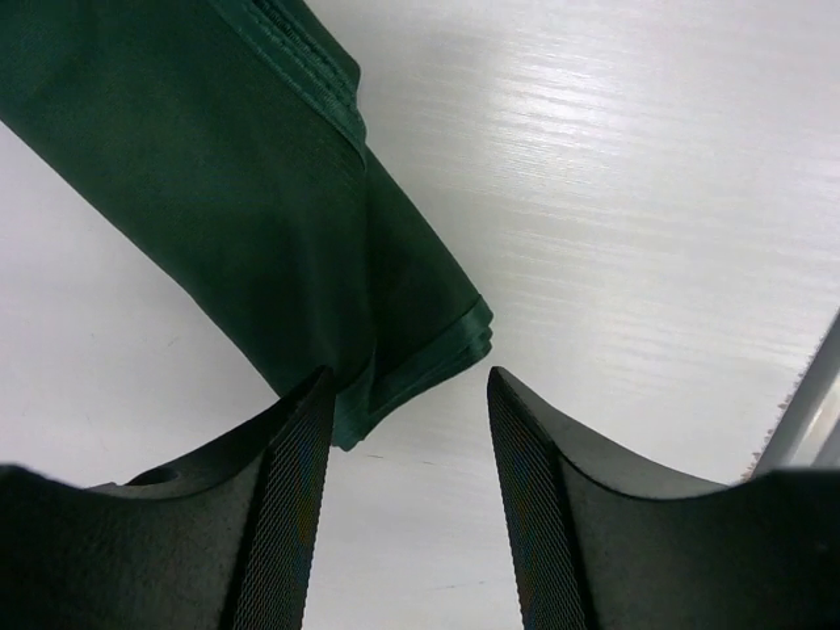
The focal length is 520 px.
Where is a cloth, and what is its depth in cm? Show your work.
Pixel: (202, 121)
Endpoints: (158, 263), (355, 64)
Apparent size = √((355 - 158)² + (263 - 64)²) = 280 px
True size ≈ 8.2 cm
Distance = focal length · true size / apparent size = 520 · 8.2 / 280 = 15.2 cm
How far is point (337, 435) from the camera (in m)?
0.16
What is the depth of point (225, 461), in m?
0.08
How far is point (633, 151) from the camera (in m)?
0.15
